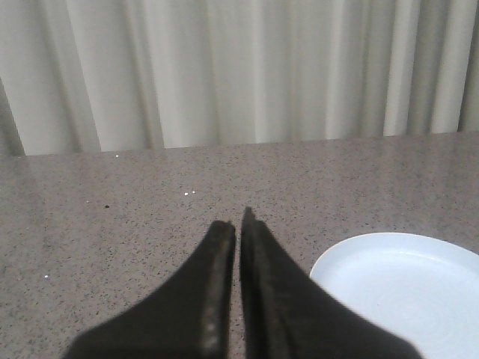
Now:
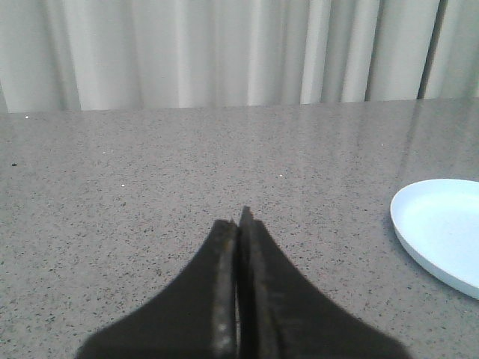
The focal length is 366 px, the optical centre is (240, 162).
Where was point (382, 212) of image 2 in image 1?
out of view
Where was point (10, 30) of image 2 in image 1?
[103, 77]
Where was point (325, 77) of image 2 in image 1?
[412, 106]
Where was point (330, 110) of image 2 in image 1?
[418, 142]
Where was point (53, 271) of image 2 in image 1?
hidden
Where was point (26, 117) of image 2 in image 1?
[116, 154]
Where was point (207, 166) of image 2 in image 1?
[285, 210]
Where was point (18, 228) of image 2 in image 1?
[109, 275]
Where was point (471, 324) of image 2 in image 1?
out of view
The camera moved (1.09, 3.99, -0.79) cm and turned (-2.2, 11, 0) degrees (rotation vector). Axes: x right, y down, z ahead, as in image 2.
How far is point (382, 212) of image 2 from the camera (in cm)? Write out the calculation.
Same point in image 1: out of view, so can't triangulate
Estimated depth: about 40.7 cm
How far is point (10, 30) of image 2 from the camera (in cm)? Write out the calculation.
Same point in image 1: (103, 77)
Lens distortion: small
Without the rotation = (103, 77) rotated by (2.2, -11, 0) degrees = (14, 53)
Disparity in y = 53 - 30 = 23 px
Pixels from centre = 53 - 162 = -109 px
Depth = (focal length * move down - pixels from centre * move ahead) / disparity = (366 * 3.99 - (-109) * (-0.79)) / 23 = (1460.34 - 86.11) / 23 = 1374.23 / 23 = 59.7 cm
